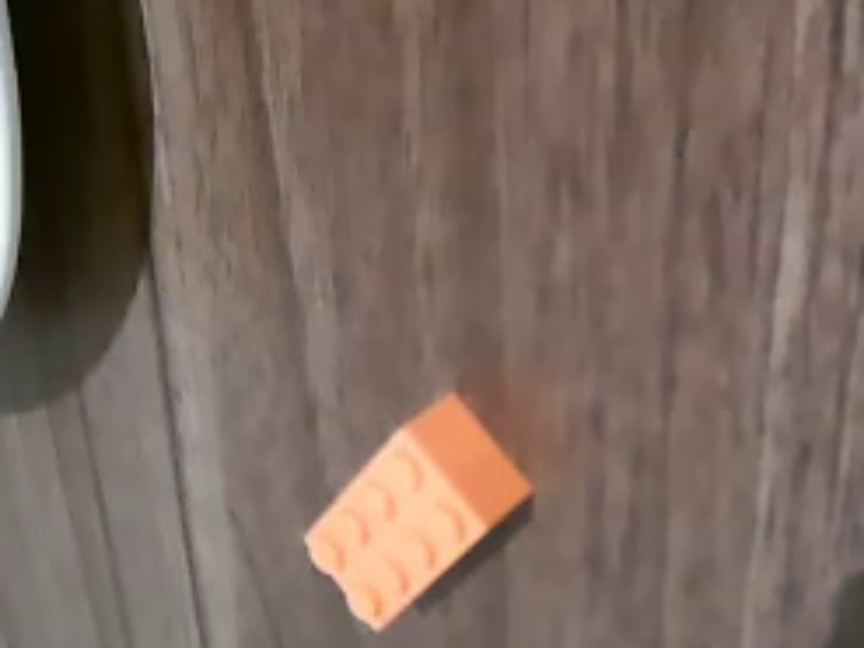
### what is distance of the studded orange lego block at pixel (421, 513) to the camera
5.7 inches

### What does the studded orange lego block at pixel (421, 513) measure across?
0.7 inches

